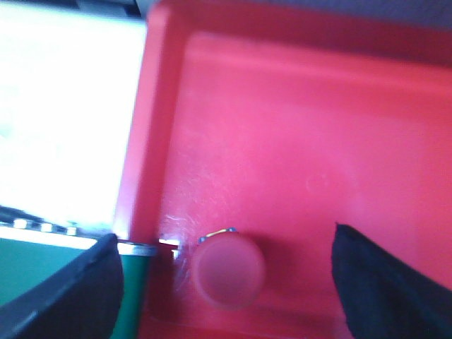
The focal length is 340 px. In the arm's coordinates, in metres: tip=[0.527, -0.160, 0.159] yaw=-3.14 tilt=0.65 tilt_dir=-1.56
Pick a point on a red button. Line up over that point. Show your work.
Red button: pixel (229, 271)
Where the gripper would land: (231, 259)
Gap right in the image ≈ -0.002 m
Gap up in the image ≈ -0.005 m
Image right, in the arm's axes = (cos(yaw), sin(yaw)) = (cos(-3.14), sin(-3.14)) = (-1.000, -0.002)
Image up, in the arm's axes = (-sin(yaw), cos(yaw)) = (0.002, -1.000)
Move = gap right × image right + gap up × image up = -0.002 × (-1.000, -0.002) + (-0.005) × (0.002, -1.000) = (0.002, 0.005) m
Goal = tip + move = (0.527, -0.160) + (0.002, 0.005) = (0.529, -0.155) m
Length of the move = √(0.002² + 0.005²) = 0.005 m
Lined up before moving (within 0.02 m)? 0.005 < 0.02, so yes
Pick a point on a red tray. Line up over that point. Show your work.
Red tray: pixel (296, 140)
Where the gripper would land: (231, 259)
Gap right in the image ≈ 0.053 m
Gap up in the image ≈ 0.088 m
Image right, in the arm's axes = (cos(yaw), sin(yaw)) = (cos(-3.14), sin(-3.14)) = (-1.000, -0.002)
Image up, in the arm's axes = (-sin(yaw), cos(yaw)) = (0.002, -1.000)
Move = gap right × image right + gap up × image up = 0.053 × (-1.000, -0.002) + 0.088 × (0.002, -1.000) = (-0.053, -0.088) m
Goal = tip + move = (0.527, -0.160) + (-0.053, -0.088) = (0.474, -0.248) m
Length of the move = √((-0.053)² + (-0.088)²) = 0.103 m
Lined up before moving (within 0.02 m)? 0.103 ≥ 0.02, so no
